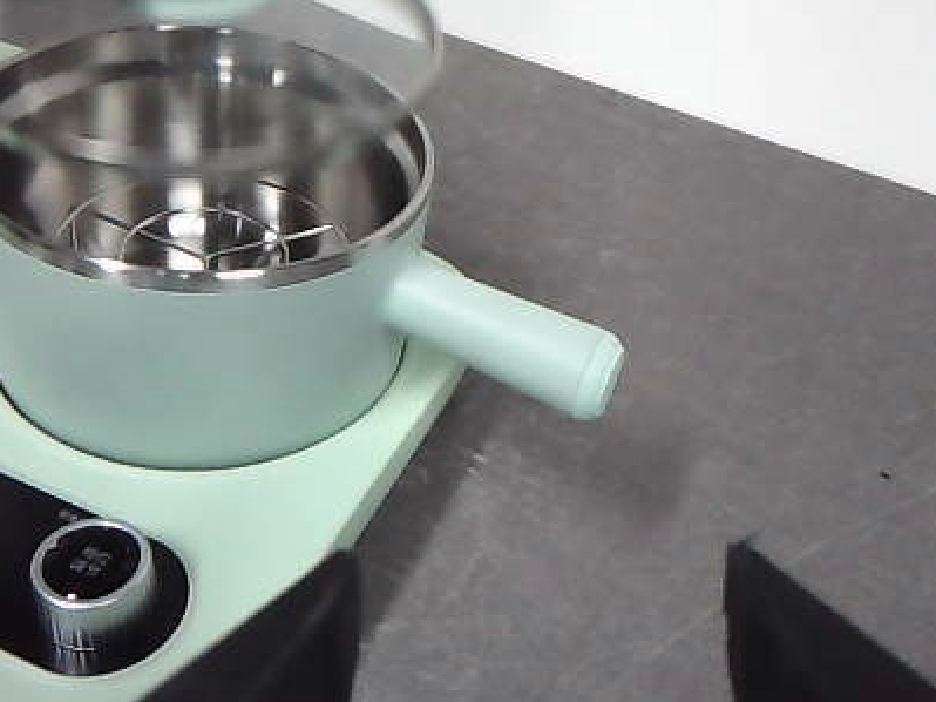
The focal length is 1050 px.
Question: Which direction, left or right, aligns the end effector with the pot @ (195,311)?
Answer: left

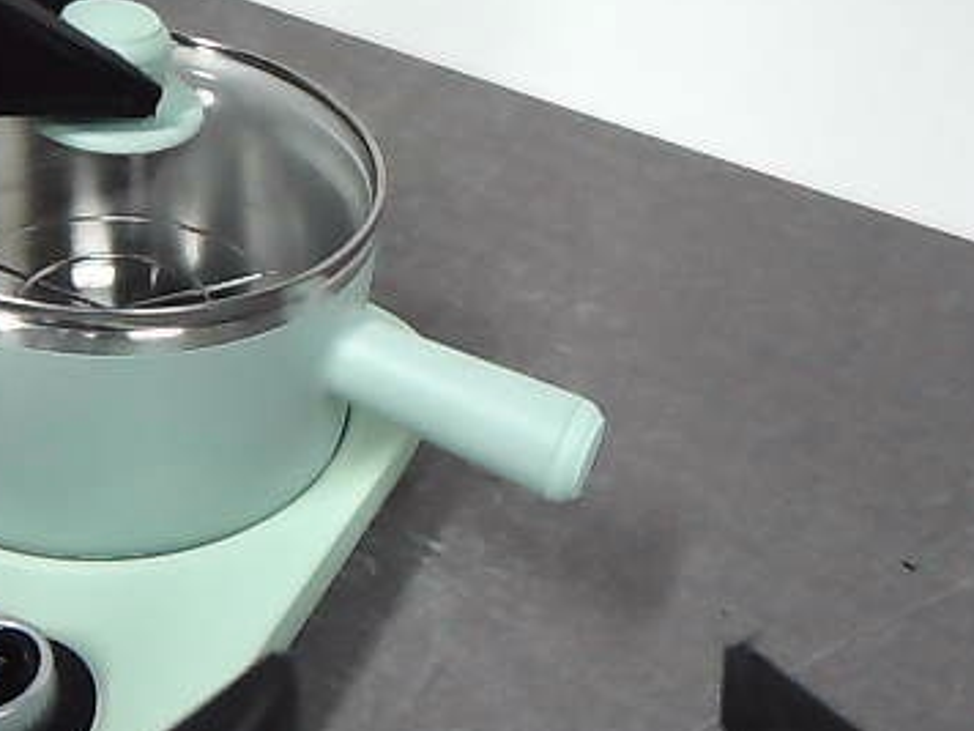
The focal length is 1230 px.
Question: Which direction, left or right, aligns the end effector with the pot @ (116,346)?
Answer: left

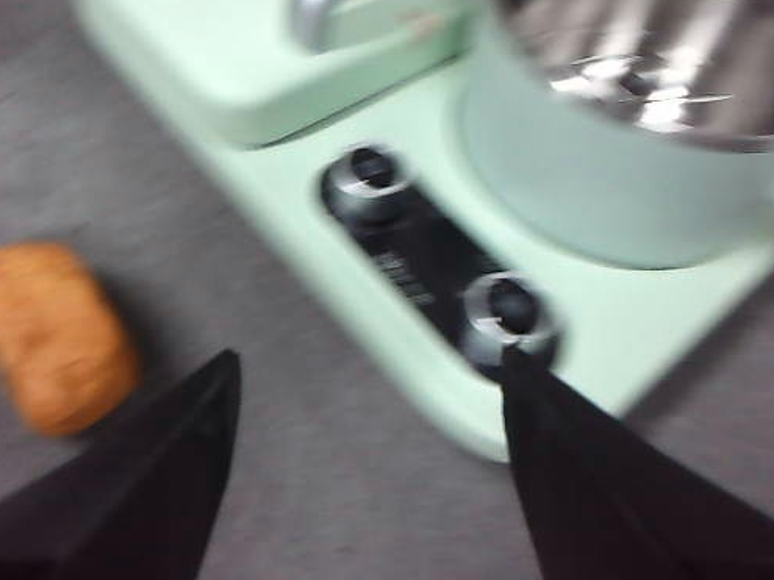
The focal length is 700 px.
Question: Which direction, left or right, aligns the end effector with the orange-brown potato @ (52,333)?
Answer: left

